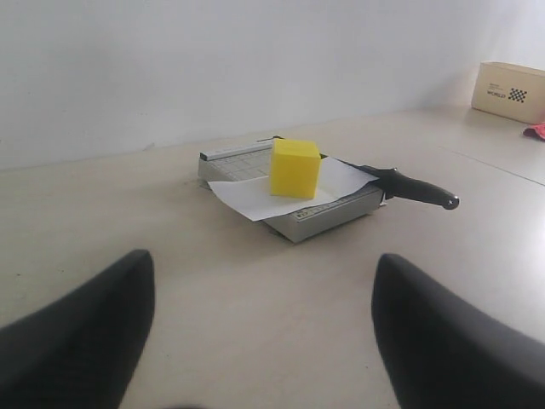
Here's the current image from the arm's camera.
fingers to the yellow cube at (295, 159) how far
I need it in mm. Tell me briefly. 416 mm, roughly.
